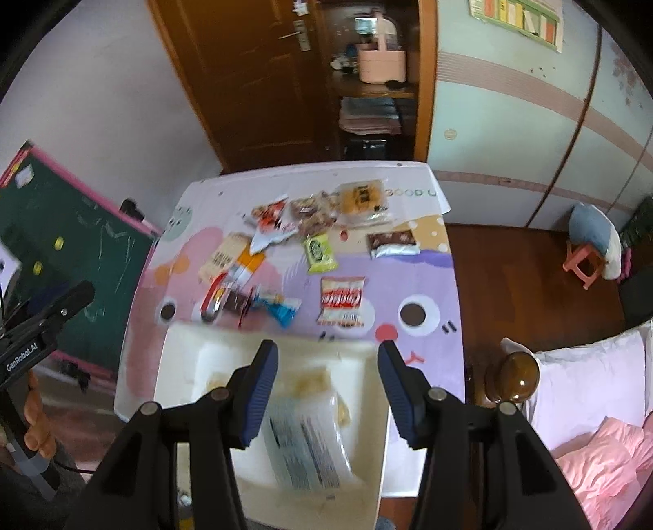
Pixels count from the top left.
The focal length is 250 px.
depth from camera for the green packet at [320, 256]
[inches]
Somewhere near 16.2in.
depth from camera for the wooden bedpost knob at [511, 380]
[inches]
Somewhere near 14.6in.
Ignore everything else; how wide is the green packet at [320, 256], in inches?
About 1.7in, judging by the image.
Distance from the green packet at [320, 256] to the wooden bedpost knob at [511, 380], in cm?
Close to 45.0cm.
